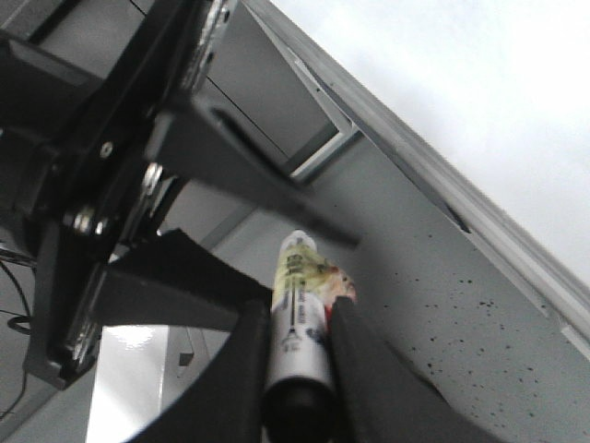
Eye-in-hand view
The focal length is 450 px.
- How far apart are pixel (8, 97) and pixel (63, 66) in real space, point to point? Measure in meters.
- Somewhere around 0.018 meters.
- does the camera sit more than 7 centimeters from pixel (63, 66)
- yes
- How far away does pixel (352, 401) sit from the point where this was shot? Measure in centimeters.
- The camera is 7.3 centimeters from pixel (352, 401).
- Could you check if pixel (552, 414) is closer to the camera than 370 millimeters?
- no
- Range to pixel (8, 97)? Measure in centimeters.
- It's 12.8 centimeters away.
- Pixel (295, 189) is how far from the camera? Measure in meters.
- 0.161 meters.
